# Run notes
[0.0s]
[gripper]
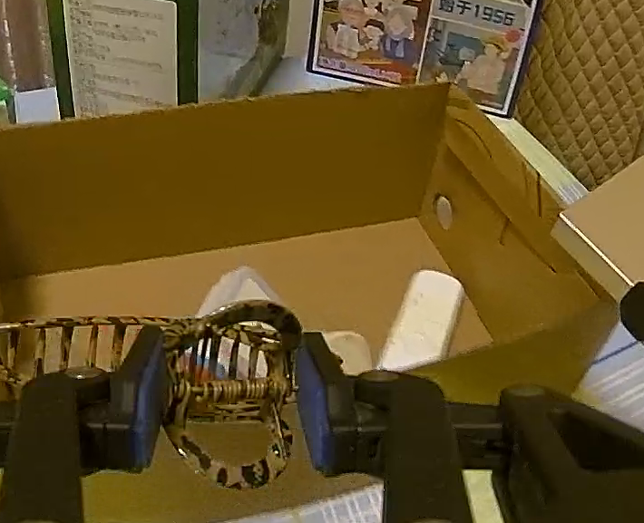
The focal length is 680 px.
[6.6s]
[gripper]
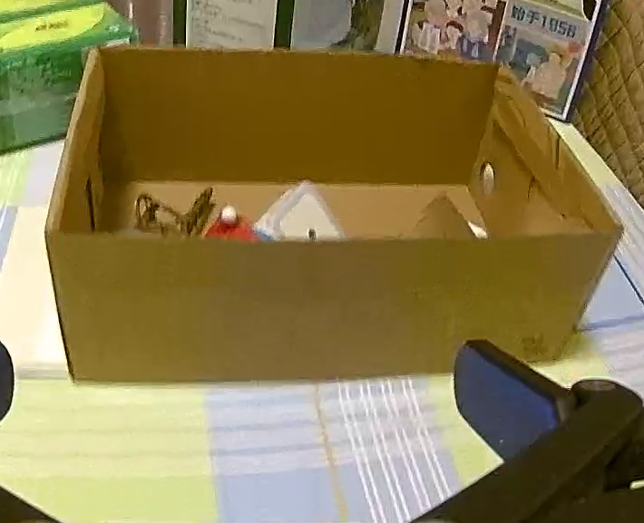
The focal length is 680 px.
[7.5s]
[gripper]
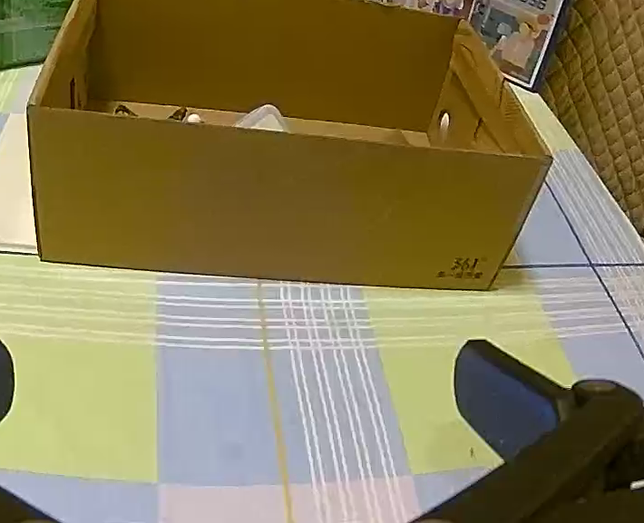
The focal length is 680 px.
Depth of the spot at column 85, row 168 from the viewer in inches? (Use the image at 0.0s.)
15.7
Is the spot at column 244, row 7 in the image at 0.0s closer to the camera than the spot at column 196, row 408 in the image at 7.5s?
No.
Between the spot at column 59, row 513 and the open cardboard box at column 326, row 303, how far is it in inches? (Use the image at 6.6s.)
7.5
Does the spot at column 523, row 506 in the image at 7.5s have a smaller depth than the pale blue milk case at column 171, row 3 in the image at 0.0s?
Yes.
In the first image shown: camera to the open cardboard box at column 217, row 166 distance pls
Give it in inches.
17.2
